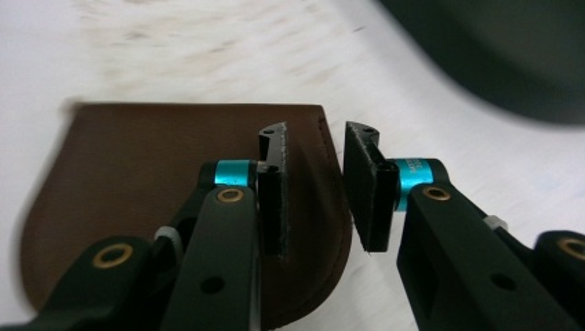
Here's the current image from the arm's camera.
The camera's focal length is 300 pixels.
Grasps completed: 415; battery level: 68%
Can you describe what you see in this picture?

My two black gripper fingers with shiny blue bands are above a flat brown leather-like item with a rounded end on a pale surface, and part of a dark, curved object shows at the top right.

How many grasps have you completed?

I have completed 415 grasps.

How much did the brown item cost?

Can't tell from the photo

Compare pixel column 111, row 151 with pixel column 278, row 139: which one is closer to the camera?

pixel column 278, row 139

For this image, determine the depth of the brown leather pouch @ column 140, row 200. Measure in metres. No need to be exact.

0.11 m

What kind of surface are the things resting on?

A pale, whitish surface with faint markings

